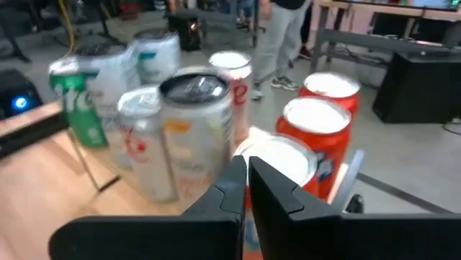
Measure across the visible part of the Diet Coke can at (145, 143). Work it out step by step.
True size ≈ 12.5 cm
Opposite edges: (136, 89), (155, 200)
Size in pixels = √((155 - 136)² + (200 - 89)²) = 113 px
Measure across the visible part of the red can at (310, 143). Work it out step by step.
True size ≈ 6.0 cm
Opposite edges: (276, 130), (343, 157)
Size in pixels = √((343 - 276)² + (157 - 130)²) = 72 px
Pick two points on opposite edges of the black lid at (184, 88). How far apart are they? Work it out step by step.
True size ≈ 5.0 cm
Opposite edges: (161, 91), (228, 85)
Size in pixels = √((228 - 161)² + (91 - 85)²) = 67 px
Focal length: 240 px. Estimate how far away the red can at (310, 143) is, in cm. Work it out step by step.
Distance = focal length · true size / size in pixels = 240 · 6.0 / 72 = 20.0 cm
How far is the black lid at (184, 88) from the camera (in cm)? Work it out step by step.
Distance = focal length · true size / size in pixels = 240 · 5.0 / 67 = 17.9 cm
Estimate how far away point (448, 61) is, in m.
1.699
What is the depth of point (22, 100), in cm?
165.0
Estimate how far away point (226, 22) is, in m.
3.210
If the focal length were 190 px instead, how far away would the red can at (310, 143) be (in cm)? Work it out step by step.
Distance = focal length · true size / size in pixels = 190 · 6.0 / 72 = 15.8 cm
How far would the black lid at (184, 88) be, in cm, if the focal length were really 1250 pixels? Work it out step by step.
Distance = focal length · true size / size in pixels = 1250 · 5.0 / 67 = 93.3 cm
